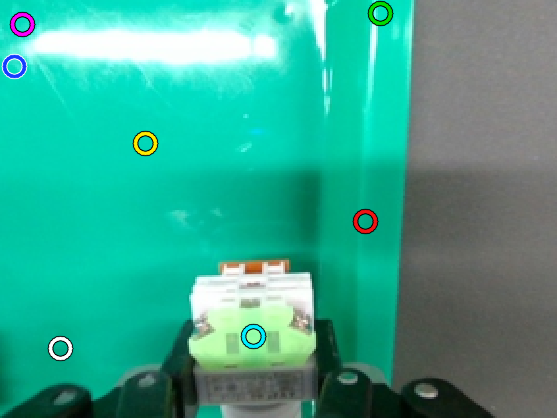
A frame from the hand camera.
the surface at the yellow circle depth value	17.0cm
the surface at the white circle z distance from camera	18.9cm
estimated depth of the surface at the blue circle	16.4cm
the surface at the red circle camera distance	14.7cm
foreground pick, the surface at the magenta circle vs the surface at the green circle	the surface at the green circle
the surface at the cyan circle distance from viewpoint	13.4cm
